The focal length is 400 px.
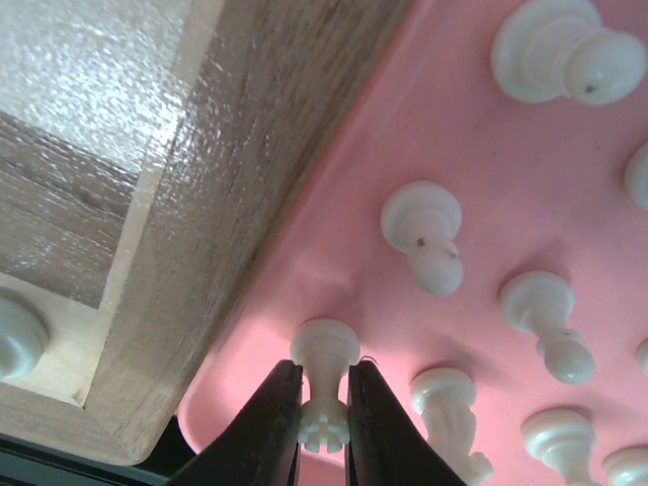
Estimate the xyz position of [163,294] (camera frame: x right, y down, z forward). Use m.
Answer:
(-0.028, 0.009, 0.069)

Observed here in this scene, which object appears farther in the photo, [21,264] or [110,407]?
[110,407]

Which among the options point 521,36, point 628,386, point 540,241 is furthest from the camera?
point 628,386

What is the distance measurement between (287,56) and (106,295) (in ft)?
0.17

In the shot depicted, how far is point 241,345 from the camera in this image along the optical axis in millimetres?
107

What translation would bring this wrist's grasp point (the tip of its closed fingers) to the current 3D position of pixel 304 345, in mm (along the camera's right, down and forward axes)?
(-6, -8, 2)

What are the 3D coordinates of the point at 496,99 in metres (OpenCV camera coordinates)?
(0.030, -0.025, 0.070)

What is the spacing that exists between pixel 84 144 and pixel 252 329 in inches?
2.47

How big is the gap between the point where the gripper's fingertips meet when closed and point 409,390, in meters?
0.03

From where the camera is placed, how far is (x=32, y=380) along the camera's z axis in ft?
0.28

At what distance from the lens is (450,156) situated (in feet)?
0.25

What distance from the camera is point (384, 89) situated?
0.227 feet

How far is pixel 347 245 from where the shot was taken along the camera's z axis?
0.09m

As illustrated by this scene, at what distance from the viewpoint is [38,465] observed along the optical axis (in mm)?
155

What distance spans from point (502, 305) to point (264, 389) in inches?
2.24

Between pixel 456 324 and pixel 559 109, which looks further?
pixel 456 324

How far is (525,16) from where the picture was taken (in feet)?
0.20

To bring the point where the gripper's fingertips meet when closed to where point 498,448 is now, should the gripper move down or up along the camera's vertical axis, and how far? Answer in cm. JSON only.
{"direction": "down", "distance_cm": 3.3}

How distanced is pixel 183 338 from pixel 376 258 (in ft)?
0.14

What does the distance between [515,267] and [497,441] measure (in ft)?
0.23

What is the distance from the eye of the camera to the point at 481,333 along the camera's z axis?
0.329 ft

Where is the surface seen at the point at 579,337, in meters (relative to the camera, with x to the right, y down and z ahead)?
(0.050, 0.019, 0.077)

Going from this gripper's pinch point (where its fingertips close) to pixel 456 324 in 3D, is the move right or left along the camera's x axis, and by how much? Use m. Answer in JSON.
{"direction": "right", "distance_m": 0.032}

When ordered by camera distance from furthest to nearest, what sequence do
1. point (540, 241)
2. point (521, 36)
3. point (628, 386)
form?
point (628, 386)
point (540, 241)
point (521, 36)

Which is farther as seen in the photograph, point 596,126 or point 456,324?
point 456,324

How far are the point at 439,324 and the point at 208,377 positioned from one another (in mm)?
63

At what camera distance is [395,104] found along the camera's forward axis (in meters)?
0.07
